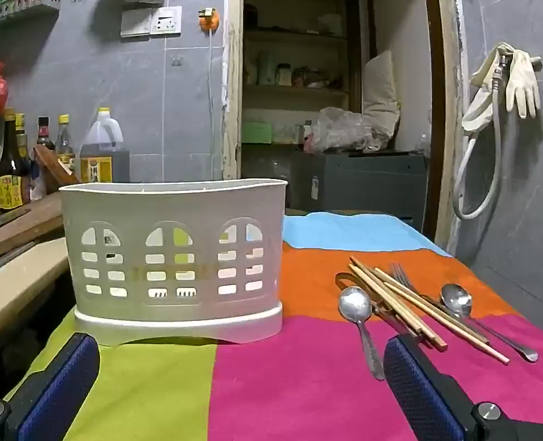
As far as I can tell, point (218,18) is 81.0 cm from the camera.
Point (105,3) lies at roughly 75.7 cm from the camera.
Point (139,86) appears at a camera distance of 83.2 cm.
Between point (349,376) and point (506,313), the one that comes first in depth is point (349,376).
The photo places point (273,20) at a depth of 201.7 cm.
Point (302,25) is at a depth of 204.4 cm.
